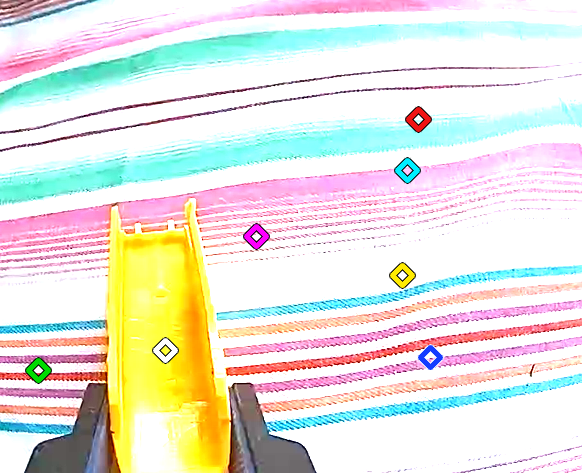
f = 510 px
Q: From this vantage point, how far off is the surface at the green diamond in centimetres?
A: Somewhere near 12.8 cm.
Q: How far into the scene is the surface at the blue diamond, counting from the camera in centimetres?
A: I'd say 12.5 cm.
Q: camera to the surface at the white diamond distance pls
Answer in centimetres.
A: Looks like 11.5 cm.
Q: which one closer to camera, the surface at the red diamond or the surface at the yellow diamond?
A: The surface at the yellow diamond is closer to the camera.
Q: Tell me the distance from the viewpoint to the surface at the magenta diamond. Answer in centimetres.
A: 14.3 cm.
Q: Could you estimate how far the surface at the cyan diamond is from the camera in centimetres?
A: About 14.9 cm from the camera.
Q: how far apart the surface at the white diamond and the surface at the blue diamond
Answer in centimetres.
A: Straight line: 6.7 cm.
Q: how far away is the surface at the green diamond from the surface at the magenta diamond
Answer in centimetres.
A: 7.4 cm or so.
